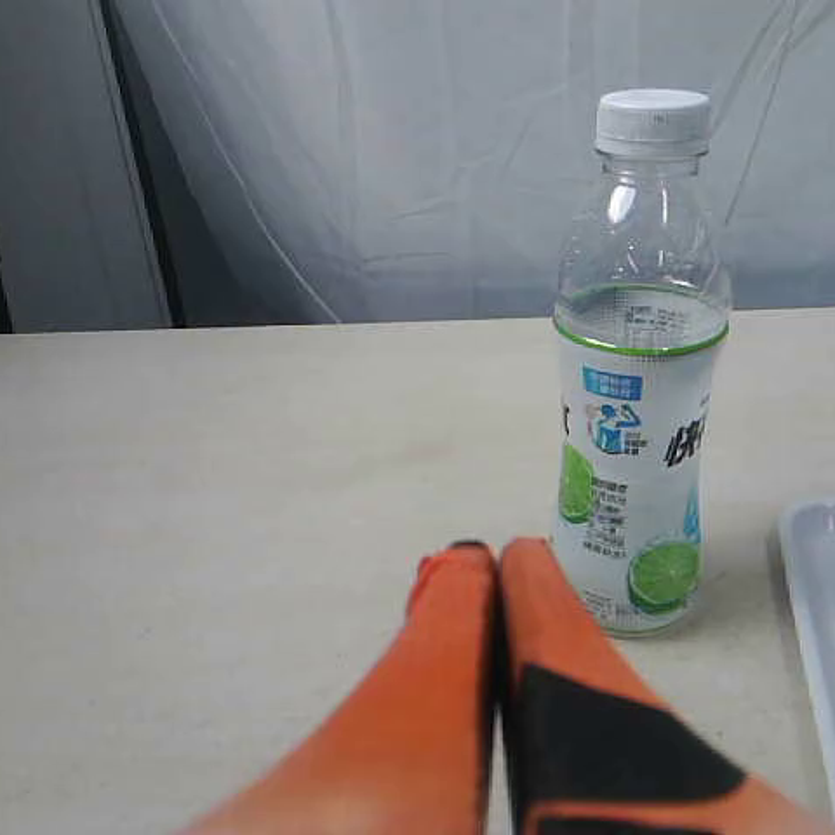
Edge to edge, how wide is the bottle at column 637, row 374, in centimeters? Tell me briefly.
In reality, the bottle at column 637, row 374 is 6.0cm wide.

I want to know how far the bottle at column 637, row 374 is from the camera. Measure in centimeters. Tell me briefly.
The camera sees the bottle at column 637, row 374 at a depth of 32.7cm.

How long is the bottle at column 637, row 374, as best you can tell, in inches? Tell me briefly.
The object referred to as the bottle at column 637, row 374 is roughly 9.2in long.

